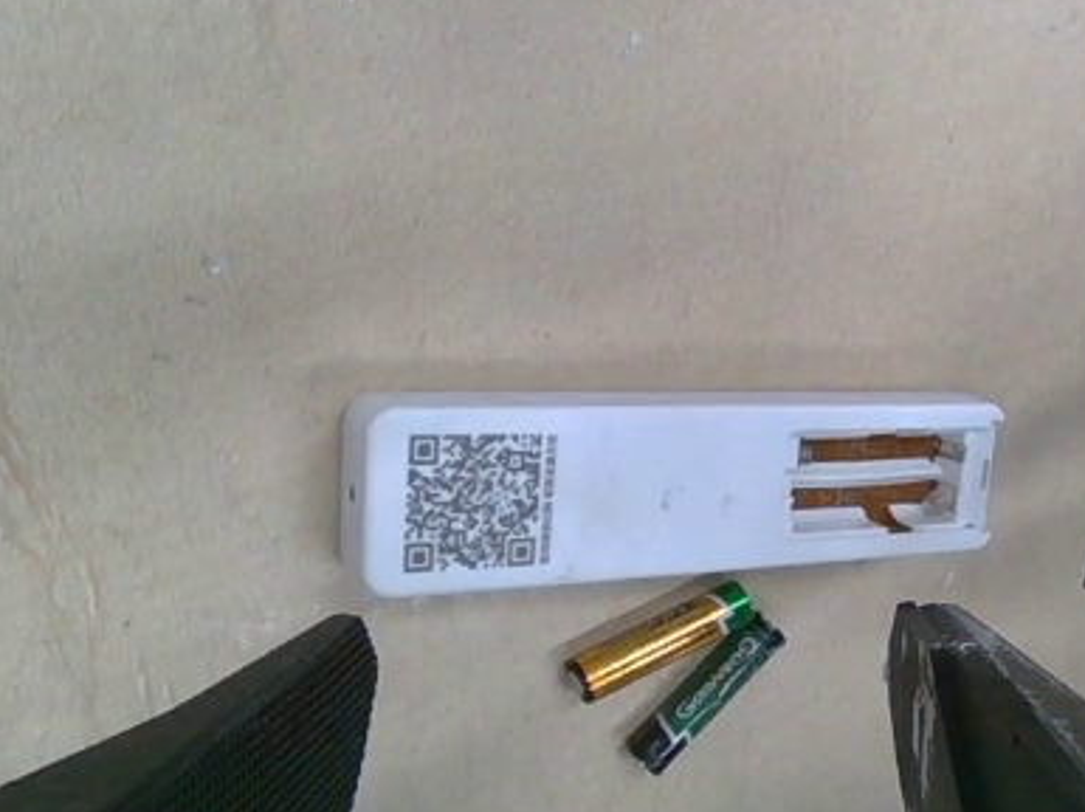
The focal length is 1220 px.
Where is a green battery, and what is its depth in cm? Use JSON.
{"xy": [714, 680], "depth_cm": 27.1}
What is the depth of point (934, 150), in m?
0.29
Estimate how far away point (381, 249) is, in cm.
22.6
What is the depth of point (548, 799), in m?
0.26
